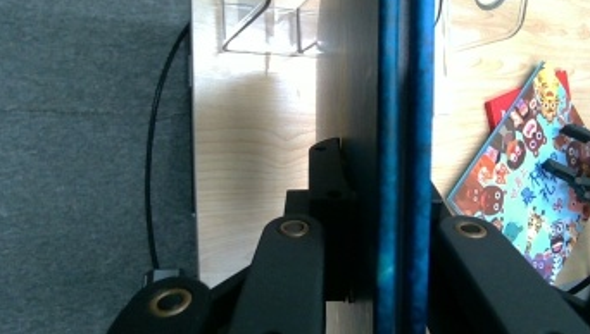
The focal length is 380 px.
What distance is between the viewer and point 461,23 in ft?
1.243

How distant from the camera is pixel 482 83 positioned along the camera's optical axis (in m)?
0.496

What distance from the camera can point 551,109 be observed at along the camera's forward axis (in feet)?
1.718

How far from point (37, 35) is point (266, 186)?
76.7 centimetres

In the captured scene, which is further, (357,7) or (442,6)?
(442,6)

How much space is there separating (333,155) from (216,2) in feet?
0.994

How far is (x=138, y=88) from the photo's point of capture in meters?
0.928

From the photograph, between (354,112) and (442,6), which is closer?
(354,112)

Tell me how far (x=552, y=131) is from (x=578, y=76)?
135 mm

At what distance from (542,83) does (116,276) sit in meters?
0.973

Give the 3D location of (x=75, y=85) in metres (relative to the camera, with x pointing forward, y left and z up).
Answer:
(0.881, 0.498, 0.186)

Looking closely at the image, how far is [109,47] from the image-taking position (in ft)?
2.958

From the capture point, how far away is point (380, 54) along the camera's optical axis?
0.064m

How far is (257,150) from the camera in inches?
15.14

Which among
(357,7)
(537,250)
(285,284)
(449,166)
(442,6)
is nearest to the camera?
(285,284)

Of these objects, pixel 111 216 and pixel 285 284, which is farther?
pixel 111 216

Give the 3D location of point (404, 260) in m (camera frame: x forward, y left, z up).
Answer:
(0.066, -0.020, -0.017)

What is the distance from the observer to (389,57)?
63mm

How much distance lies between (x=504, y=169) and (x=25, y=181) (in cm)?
95.1

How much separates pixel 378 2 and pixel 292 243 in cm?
4.7

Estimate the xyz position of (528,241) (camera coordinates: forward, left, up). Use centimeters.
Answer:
(52.3, -34.2, -11.0)

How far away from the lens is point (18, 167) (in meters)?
0.853

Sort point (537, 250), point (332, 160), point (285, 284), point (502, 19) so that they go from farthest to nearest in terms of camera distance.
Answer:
point (537, 250) > point (502, 19) > point (332, 160) > point (285, 284)
